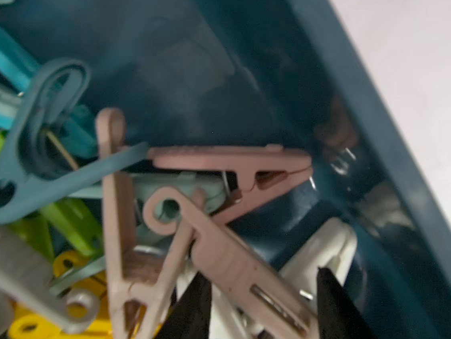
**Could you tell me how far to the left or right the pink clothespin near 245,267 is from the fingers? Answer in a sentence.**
I need to move sideways to line up with the pink clothespin near 245,267, and the move is 0.7 cm to the left.

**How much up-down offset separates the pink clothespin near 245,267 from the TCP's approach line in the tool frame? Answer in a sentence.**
Looking through the wrist camera, the vertical separation between the gripper's forward line and the pink clothespin near 245,267 is 1.1 cm up.

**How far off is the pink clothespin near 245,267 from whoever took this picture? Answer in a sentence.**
The camera is separated from the pink clothespin near 245,267 by 8.8 cm.

